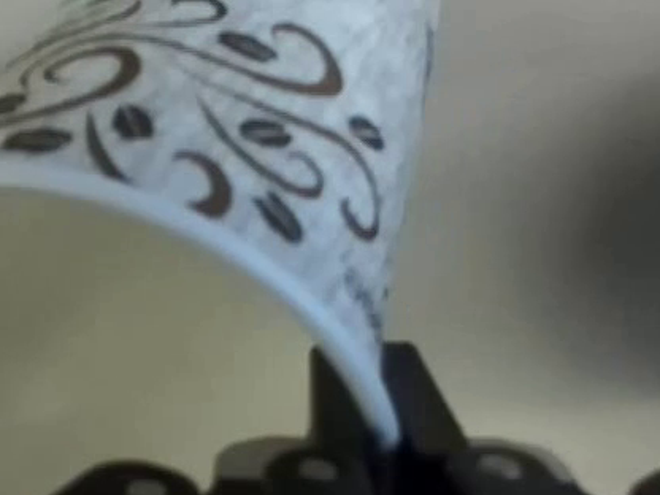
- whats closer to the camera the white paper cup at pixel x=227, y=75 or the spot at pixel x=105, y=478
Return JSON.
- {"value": "spot at pixel x=105, y=478"}
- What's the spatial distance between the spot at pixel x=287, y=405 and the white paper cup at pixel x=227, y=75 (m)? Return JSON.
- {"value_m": 0.060}
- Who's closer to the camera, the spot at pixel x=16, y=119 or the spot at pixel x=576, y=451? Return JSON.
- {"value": "spot at pixel x=16, y=119"}
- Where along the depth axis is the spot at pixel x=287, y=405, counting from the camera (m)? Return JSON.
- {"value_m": 0.194}
